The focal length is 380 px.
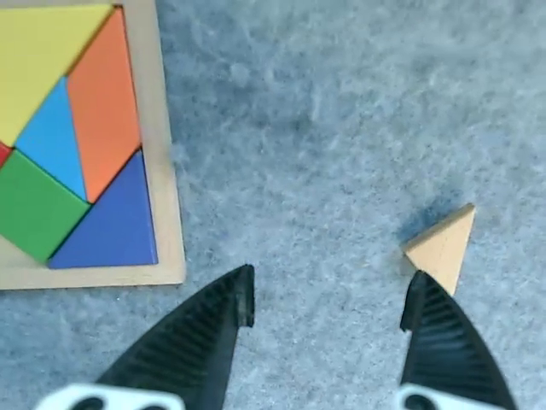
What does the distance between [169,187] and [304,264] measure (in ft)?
0.223

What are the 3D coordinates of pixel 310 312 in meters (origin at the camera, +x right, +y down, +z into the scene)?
(0.013, 0.050, 0.181)

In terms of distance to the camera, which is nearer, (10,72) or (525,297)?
(10,72)

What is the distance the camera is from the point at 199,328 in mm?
96

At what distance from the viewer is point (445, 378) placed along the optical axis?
0.081 meters

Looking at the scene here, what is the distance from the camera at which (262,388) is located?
19.1 centimetres

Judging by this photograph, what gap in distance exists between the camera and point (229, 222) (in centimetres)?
16.9

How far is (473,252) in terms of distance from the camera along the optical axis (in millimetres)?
174

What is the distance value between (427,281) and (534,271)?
9.5 centimetres

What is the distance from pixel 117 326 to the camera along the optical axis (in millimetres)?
182

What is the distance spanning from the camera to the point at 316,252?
17.4 cm

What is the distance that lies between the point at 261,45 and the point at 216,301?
0.328 ft

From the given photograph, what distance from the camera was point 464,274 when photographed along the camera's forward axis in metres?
0.177

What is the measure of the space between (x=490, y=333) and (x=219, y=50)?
0.581 ft

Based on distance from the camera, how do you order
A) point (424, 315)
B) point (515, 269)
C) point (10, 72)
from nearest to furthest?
point (424, 315), point (10, 72), point (515, 269)

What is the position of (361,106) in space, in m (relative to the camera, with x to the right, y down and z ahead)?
(0.032, -0.040, 0.157)

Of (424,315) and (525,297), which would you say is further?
(525,297)

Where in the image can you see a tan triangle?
(444,246)
